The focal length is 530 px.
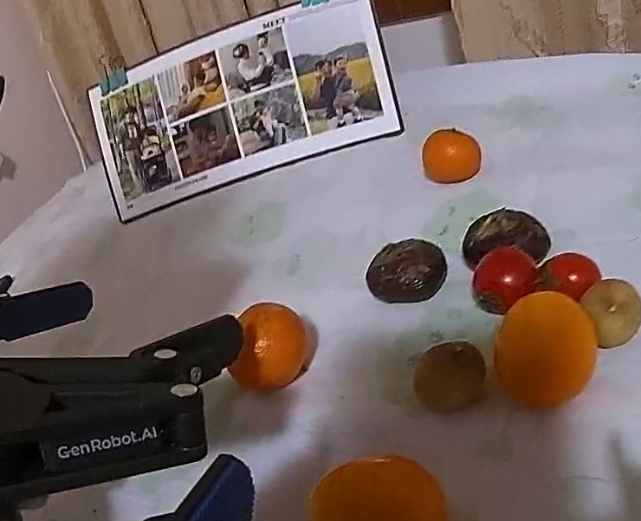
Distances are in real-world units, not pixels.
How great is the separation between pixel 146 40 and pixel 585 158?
79.8 cm

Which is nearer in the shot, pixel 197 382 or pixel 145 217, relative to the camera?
pixel 197 382

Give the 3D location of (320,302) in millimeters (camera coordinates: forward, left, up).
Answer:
(281, 0, -22)

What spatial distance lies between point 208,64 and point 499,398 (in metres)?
0.41

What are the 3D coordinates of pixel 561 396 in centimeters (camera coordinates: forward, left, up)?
(16.2, -8.0, -4.6)

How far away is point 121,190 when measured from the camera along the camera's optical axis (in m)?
0.51

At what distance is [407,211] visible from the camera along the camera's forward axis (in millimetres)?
334

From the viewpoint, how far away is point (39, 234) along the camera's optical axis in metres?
0.63

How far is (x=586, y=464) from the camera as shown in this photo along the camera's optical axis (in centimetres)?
14.9

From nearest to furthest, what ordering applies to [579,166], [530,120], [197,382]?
[197,382] → [579,166] → [530,120]

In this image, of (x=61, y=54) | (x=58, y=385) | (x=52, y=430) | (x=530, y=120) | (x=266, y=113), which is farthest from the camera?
(x=61, y=54)

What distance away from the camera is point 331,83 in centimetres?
46.0

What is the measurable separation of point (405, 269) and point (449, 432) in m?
0.09

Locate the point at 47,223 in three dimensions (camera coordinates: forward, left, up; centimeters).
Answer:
(65.9, 37.8, 5.7)

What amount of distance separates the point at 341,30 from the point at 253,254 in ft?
0.74

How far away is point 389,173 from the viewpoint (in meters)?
0.39

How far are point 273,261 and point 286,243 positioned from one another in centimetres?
2.2

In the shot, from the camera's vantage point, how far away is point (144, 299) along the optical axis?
0.36m

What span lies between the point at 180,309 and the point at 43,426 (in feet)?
0.70

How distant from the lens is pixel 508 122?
409 mm

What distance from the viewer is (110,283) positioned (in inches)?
16.02

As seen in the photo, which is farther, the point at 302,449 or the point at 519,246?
the point at 519,246

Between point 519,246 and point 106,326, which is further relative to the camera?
point 106,326
